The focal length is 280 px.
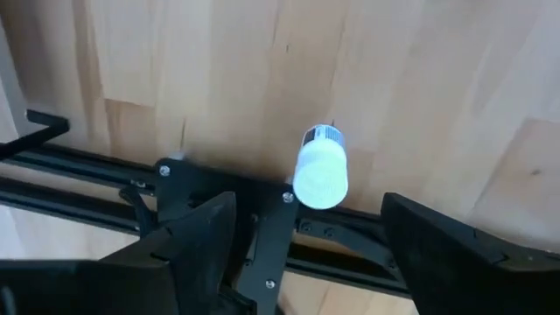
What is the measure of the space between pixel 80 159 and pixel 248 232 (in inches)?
6.81

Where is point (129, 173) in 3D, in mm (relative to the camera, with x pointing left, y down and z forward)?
(140, 13, 257)

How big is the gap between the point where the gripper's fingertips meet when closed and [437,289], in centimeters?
5.0

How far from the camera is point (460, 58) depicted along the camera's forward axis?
19.3 centimetres

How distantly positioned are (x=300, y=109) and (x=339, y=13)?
7.3 cm

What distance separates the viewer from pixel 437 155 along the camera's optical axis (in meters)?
0.226

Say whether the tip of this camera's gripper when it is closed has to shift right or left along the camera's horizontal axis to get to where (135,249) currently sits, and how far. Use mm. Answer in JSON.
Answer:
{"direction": "left", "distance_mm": 43}

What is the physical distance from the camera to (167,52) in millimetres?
219

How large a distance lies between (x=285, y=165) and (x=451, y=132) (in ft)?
0.439

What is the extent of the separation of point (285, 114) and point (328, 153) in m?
0.064

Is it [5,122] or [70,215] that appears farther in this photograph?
[70,215]

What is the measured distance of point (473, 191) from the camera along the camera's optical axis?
0.773ft

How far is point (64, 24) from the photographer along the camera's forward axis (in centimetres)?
21.8

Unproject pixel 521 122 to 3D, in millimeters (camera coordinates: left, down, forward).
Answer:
(-176, -28, 206)

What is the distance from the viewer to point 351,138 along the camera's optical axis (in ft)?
0.755

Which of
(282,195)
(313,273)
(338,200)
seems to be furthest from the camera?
(313,273)

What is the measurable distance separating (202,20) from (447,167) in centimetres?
22.2

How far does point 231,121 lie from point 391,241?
0.562ft

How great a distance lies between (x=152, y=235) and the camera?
0.071 meters

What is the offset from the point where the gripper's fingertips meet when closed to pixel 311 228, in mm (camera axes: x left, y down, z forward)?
(-16, 41, 138)

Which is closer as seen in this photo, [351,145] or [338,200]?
[338,200]

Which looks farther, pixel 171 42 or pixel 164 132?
pixel 164 132

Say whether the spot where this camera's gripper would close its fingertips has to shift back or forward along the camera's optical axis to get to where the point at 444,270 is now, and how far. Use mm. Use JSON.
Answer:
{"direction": "back", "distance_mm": 40}

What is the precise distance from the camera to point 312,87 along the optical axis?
21.6cm

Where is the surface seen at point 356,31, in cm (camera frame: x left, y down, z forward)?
(-5.1, -8.9, 19.4)

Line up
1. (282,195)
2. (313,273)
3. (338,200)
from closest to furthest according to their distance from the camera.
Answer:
(338,200), (282,195), (313,273)

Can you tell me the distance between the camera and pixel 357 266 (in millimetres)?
273
